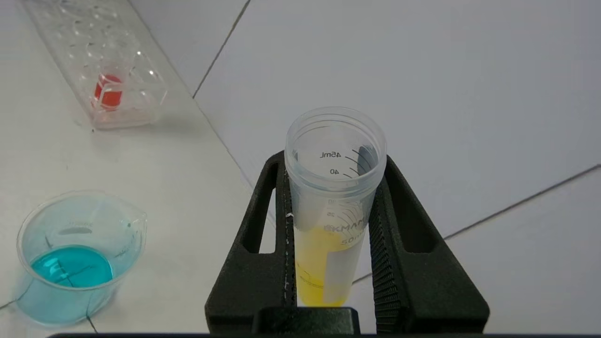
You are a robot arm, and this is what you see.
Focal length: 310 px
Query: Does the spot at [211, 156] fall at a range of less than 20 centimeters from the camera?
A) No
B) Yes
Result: A
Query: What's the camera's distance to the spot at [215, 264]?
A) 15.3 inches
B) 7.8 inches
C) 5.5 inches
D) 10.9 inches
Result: A
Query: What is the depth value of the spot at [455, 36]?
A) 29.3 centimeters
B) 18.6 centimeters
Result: A
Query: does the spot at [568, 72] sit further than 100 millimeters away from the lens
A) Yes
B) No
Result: A
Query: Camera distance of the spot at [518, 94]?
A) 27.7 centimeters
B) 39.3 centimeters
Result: A
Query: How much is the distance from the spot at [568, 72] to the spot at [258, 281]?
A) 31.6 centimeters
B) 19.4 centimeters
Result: A
